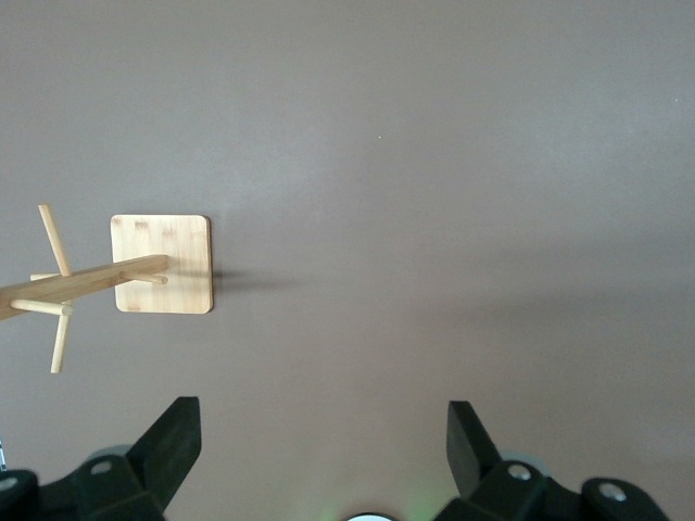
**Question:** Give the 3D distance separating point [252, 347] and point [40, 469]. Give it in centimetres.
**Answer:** Around 46.4 centimetres.

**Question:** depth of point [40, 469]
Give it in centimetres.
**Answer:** Close to 75.7 centimetres.

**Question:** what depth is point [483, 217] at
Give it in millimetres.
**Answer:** Its depth is about 647 millimetres.

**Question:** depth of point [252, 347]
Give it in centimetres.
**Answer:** Roughly 69.9 centimetres from the viewpoint.

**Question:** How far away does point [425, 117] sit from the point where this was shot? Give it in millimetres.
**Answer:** I'd say 632 millimetres.

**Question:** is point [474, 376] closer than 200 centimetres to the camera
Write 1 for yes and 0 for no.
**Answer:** 1

